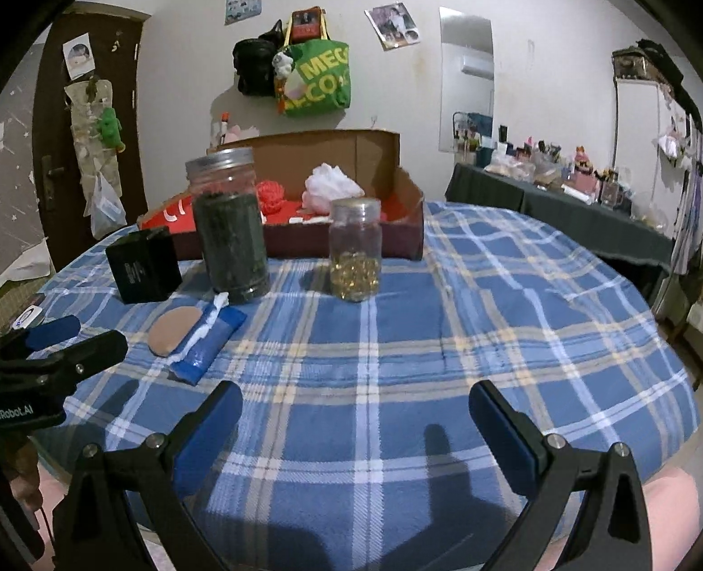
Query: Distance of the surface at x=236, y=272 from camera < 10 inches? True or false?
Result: True.
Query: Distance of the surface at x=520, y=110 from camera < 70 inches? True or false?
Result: True.
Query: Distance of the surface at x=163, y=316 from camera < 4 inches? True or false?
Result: False.
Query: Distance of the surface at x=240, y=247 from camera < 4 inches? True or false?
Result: False.
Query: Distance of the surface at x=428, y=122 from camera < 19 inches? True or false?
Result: False.
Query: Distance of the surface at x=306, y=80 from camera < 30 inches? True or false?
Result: False.
